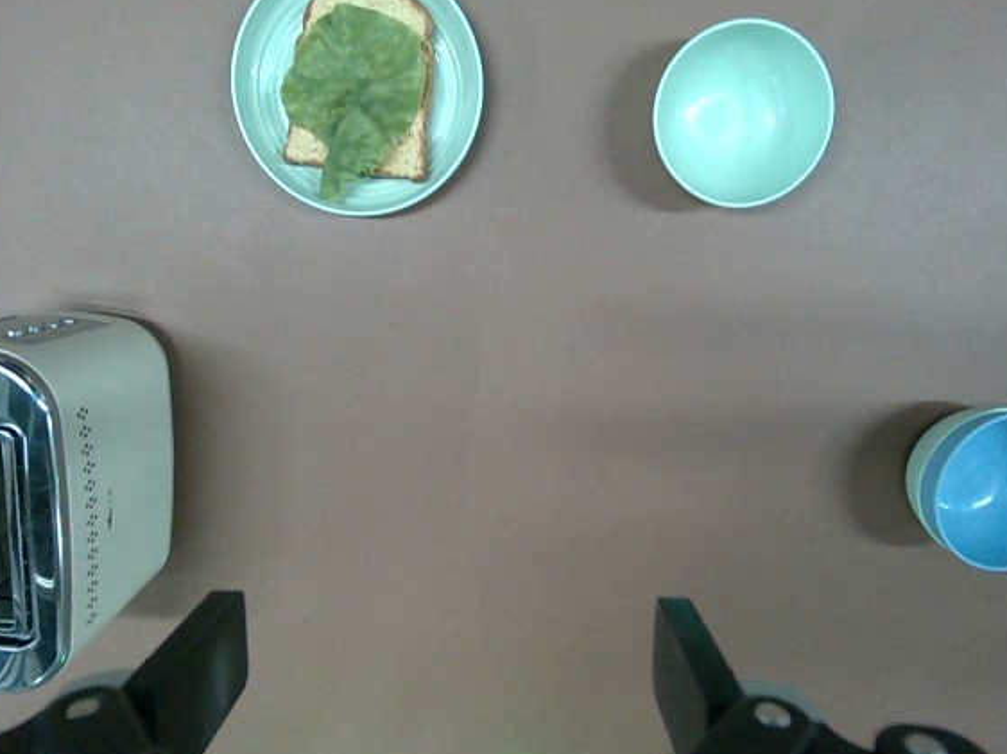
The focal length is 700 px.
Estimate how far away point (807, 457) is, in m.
0.626
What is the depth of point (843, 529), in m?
0.639
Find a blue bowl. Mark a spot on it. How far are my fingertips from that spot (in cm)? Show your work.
Where the fingertips would meet: pixel (451, 635), depth: about 16.4 cm
Blue bowl: pixel (995, 489), depth: about 60.5 cm
Ahead = object depth - fingertip depth = 60.5 - 16.4 = 44.1 cm
Right of the fingertips: about 45.0 cm
Down from the fingertips: about 4.1 cm
Distance = sqrt(ahead^2 + right^2 + down^2) = sqrt(44.1^2 + 45.0^2 + 4.1^2) = 63.1 cm
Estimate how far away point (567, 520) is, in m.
0.641
